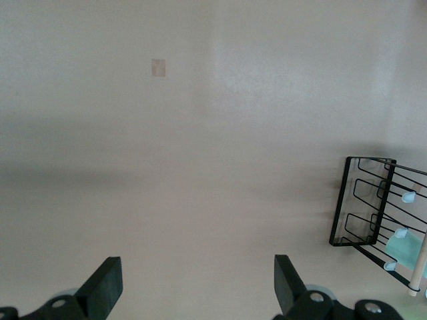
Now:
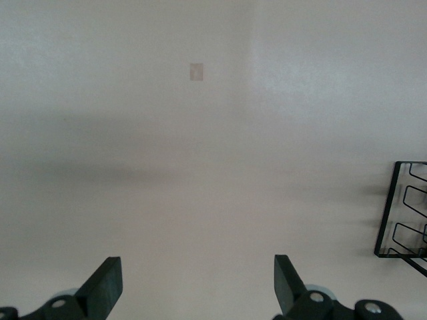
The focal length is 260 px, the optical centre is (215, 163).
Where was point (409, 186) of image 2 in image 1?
[359, 179]
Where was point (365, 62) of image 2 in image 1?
[318, 64]
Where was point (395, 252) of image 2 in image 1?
[347, 240]
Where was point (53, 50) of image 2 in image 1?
[0, 37]
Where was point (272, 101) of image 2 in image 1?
[233, 98]
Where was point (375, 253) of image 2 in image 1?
[330, 243]
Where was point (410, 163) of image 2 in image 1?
[359, 158]
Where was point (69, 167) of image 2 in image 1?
[21, 165]
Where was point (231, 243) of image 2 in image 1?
[195, 239]
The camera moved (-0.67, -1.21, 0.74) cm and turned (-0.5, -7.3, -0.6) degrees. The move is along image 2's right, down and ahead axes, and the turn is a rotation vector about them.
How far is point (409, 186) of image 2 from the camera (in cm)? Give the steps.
Same point in image 1: (359, 179)
Lens distortion: small
Without the rotation = (359, 179) rotated by (0.5, 7.3, 0.6) degrees = (406, 180)
Parallax in y = 180 - 186 = -6 px, too small to triangulate
Estimated depth ≈ 55.6 cm
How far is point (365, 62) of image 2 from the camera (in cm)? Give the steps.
Same point in image 1: (318, 64)
Lens distortion: small
Without the rotation = (318, 64) rotated by (0.5, 7.3, 0.6) degrees = (360, 56)
Parallax in y = 56 - 62 = -6 px, too small to triangulate
Estimated depth ≈ 48.5 cm
